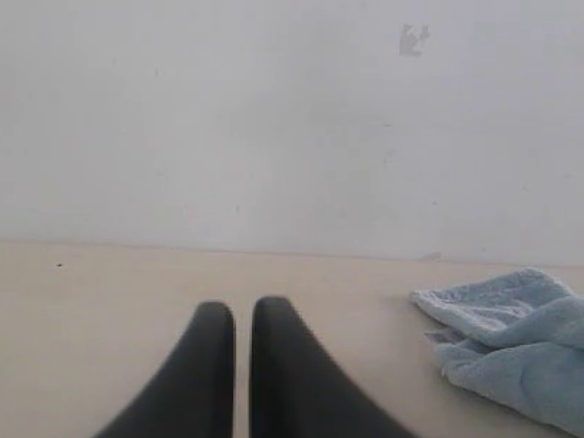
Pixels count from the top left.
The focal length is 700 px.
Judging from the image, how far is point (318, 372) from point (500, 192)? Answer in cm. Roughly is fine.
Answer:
66
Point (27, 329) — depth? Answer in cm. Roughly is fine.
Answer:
52
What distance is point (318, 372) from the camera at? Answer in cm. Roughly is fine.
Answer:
9
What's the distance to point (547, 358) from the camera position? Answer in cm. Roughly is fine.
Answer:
49
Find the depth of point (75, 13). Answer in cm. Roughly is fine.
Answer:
58
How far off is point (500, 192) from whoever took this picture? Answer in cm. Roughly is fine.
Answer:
72
